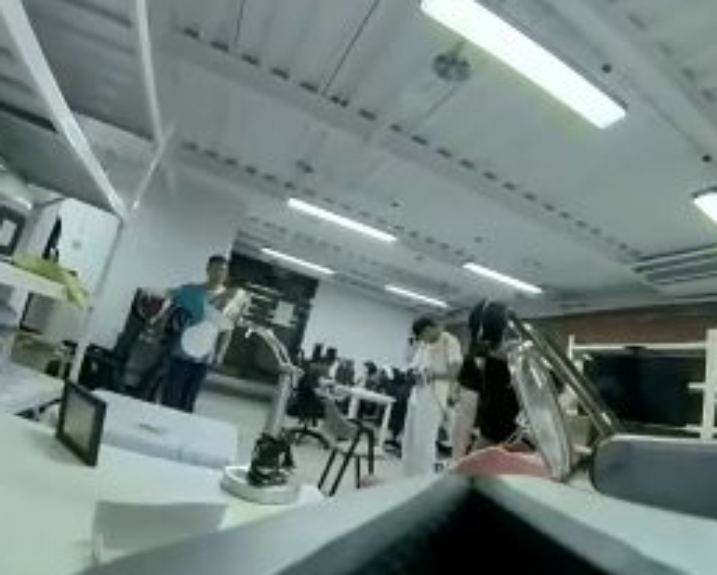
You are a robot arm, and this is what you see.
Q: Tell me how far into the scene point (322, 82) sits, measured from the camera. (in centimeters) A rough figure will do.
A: 295 centimeters
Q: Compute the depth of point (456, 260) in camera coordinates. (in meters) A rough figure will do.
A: 5.01 meters
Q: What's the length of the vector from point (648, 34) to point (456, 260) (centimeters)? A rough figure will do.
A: 358 centimeters
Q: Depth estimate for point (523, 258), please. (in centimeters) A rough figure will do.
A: 503 centimeters
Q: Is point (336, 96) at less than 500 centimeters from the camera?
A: Yes
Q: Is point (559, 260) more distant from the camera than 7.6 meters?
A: No
